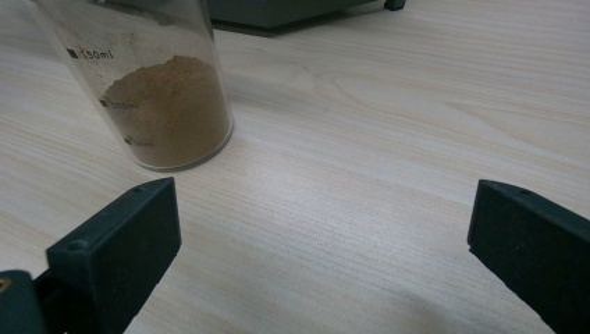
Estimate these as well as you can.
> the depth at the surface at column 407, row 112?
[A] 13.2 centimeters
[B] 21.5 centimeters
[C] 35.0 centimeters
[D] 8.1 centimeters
B
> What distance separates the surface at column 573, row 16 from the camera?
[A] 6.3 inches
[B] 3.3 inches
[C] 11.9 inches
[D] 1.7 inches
C
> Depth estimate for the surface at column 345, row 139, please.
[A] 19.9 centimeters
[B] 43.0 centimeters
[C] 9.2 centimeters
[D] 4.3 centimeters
A
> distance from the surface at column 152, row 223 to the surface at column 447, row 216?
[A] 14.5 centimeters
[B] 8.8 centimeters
A
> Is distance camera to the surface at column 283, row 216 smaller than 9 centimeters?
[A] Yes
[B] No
B
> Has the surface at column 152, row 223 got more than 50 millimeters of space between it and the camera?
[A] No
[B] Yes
B
